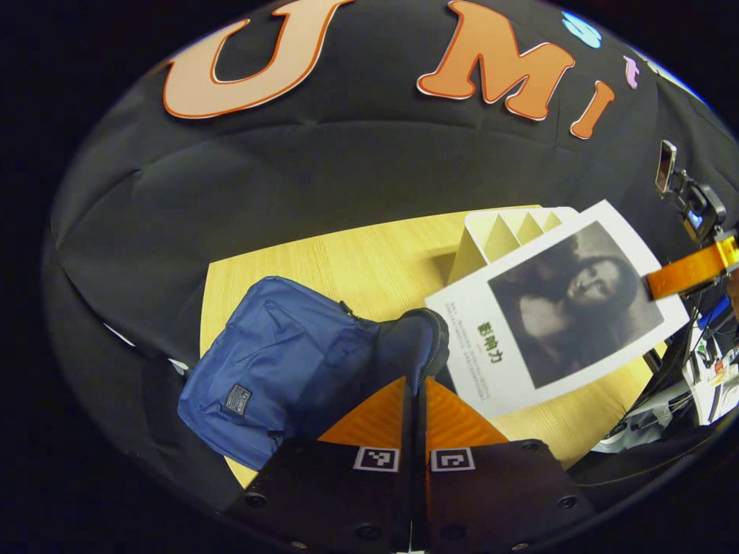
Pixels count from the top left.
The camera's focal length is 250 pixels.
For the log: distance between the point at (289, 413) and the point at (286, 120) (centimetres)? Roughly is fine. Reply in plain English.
Around 47 centimeters.

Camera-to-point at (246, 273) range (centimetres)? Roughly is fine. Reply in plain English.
Roughly 51 centimeters.

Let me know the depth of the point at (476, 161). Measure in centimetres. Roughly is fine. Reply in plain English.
I'd estimate 48 centimeters.

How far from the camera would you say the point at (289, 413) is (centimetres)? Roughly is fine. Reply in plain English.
About 25 centimeters from the camera.

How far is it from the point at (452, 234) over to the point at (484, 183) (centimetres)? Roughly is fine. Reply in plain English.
Looks like 19 centimeters.

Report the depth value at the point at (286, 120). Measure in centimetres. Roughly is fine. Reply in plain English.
Depth: 30 centimeters.

